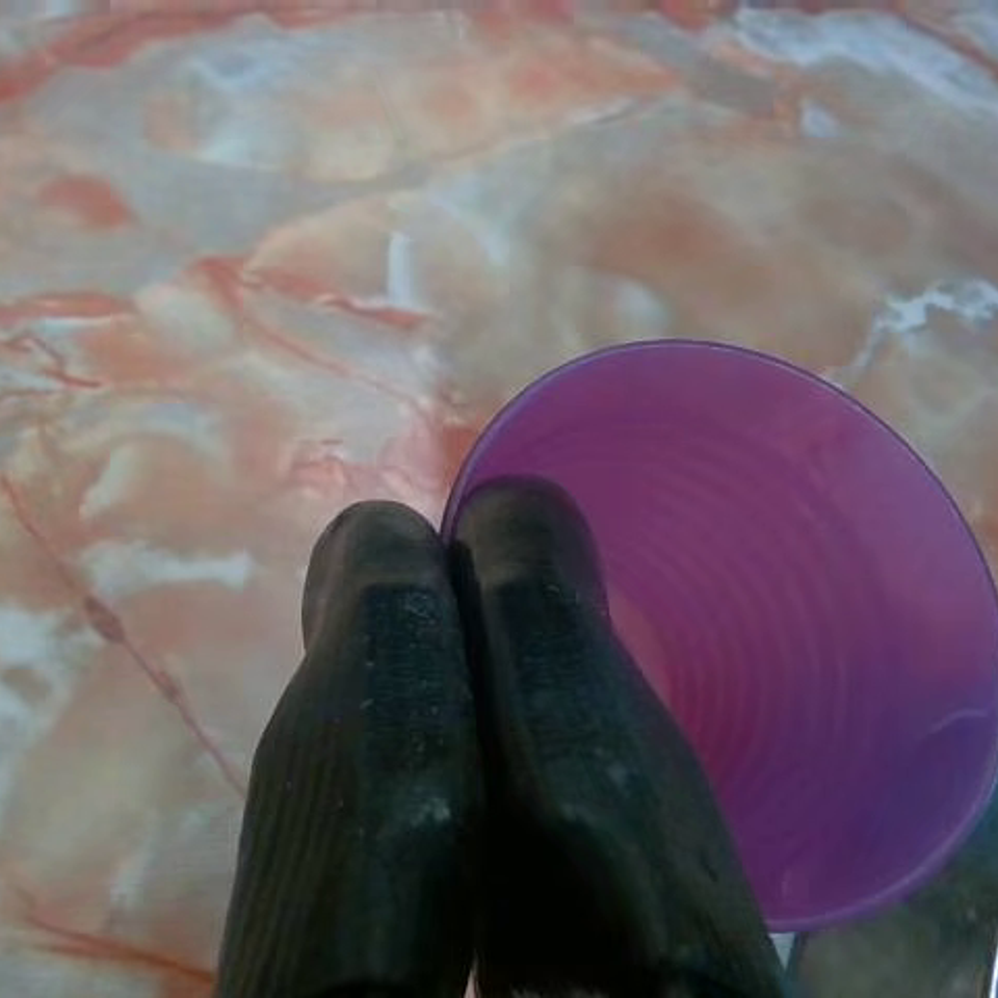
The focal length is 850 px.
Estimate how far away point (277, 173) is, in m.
0.266
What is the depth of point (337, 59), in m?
0.300
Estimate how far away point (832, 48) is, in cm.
36.0
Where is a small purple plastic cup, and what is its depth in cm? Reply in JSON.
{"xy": [803, 597], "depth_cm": 13.6}
